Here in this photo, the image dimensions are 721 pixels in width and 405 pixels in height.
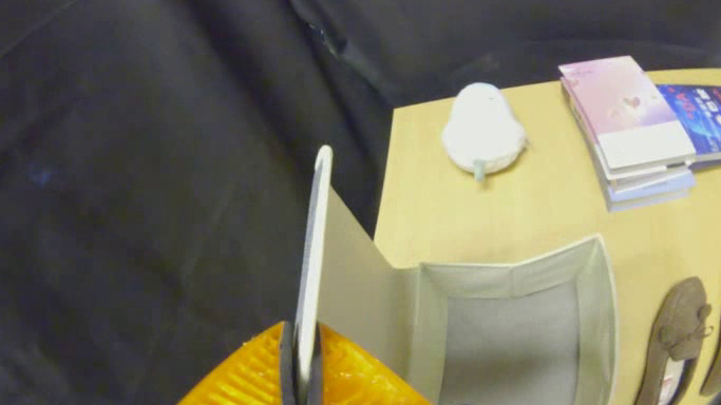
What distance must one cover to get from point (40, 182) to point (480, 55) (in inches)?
33.57

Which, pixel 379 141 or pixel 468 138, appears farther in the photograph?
pixel 379 141

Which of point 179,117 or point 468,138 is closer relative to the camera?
point 179,117

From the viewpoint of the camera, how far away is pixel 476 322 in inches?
16.14

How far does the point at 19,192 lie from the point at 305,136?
1.658ft

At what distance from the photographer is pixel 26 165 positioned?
23.4 centimetres

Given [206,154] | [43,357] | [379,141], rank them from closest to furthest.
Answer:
[43,357] → [206,154] → [379,141]

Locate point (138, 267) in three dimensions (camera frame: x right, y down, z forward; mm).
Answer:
(-264, 94, 351)

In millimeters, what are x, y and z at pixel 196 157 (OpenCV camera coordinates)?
(-217, -69, 423)

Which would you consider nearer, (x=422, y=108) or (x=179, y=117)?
(x=179, y=117)

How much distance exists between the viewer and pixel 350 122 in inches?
31.46

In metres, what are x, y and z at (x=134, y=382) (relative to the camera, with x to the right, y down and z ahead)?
(-0.280, 0.277, 0.321)

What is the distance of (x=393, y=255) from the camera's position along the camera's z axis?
57.5 centimetres

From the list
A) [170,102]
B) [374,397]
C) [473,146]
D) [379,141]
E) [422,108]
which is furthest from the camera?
[379,141]

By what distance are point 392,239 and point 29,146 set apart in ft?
1.82

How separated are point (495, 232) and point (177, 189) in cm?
46.3

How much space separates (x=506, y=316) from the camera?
400 mm

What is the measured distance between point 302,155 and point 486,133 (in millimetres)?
333

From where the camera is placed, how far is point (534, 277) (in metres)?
0.36

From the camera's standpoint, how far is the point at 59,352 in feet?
0.80

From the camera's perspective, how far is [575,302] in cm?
36.9

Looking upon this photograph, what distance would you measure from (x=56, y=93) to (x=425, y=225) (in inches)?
22.74

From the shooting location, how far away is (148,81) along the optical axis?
0.35 m
